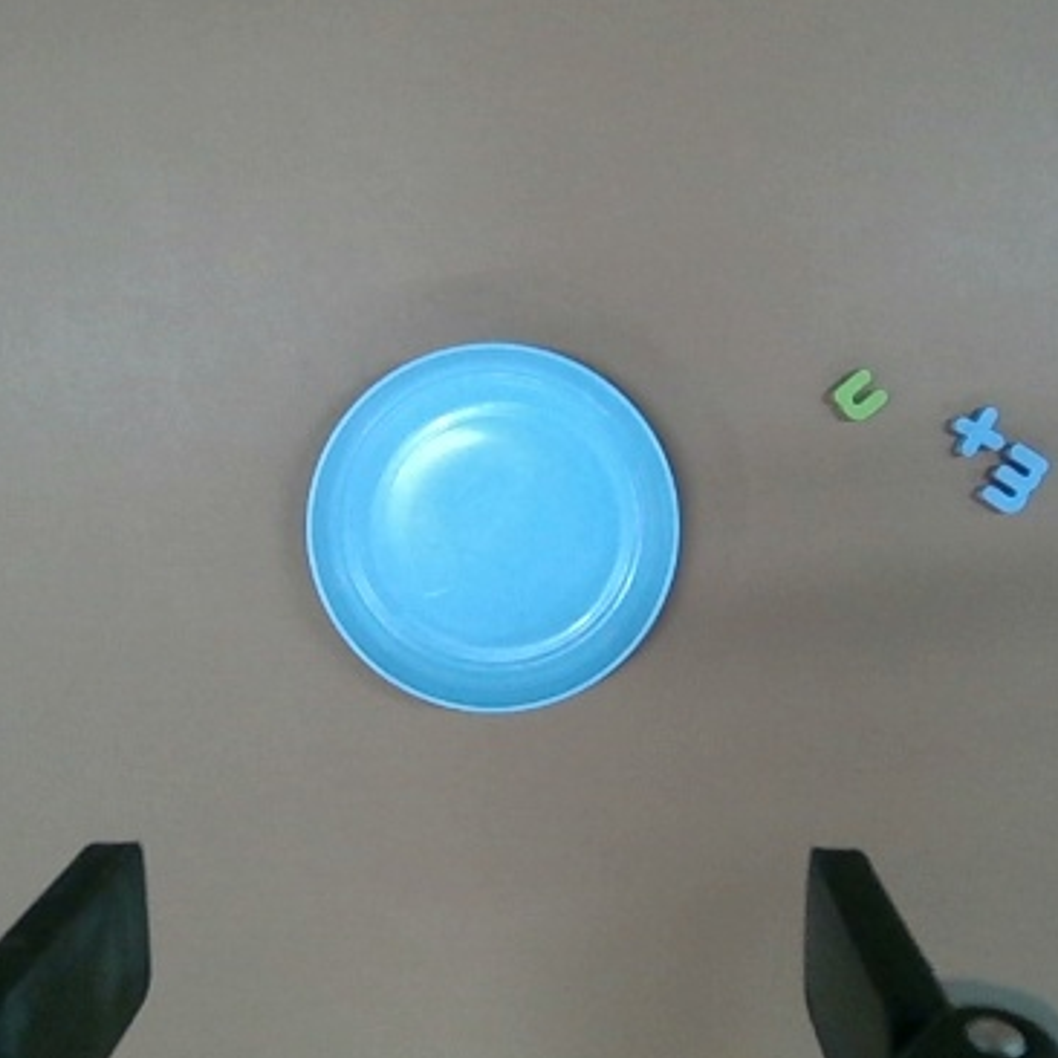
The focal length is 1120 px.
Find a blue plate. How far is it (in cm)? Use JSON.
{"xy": [495, 527], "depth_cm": 62.2}
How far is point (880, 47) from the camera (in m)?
0.607
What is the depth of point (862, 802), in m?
0.644
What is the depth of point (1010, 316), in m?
0.622
